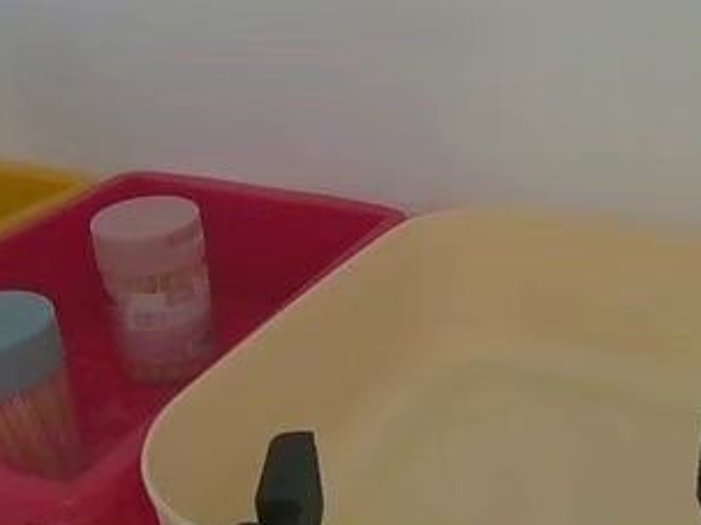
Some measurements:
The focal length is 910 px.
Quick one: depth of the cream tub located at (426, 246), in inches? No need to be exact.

Roughly 17 inches from the viewpoint.

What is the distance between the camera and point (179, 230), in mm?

Its depth is about 429 millimeters.

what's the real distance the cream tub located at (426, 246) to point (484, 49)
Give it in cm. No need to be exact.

10 centimeters

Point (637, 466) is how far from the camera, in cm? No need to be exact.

38 centimeters.

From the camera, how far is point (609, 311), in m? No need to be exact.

Looks like 0.44 meters.

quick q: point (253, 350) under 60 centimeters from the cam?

yep

